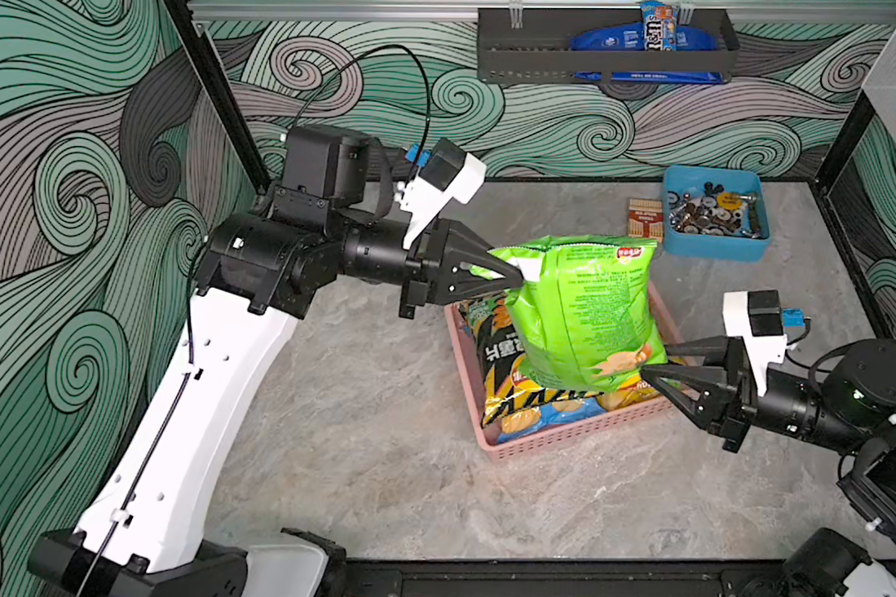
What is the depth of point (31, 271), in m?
0.69
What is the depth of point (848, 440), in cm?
52.1
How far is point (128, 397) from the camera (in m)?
0.85
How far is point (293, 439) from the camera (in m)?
0.89
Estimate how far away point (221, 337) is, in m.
0.41
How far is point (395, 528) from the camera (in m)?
0.81
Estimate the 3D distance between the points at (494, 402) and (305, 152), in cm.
46.8
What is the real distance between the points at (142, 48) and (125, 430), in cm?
56.2
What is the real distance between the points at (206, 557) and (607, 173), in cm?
100.3
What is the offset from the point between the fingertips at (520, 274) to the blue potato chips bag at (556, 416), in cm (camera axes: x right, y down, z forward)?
5.4, 23.3, 32.7
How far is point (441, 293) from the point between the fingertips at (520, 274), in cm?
7.3
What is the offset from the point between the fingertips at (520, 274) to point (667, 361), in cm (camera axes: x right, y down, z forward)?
14.3, 8.8, 3.8
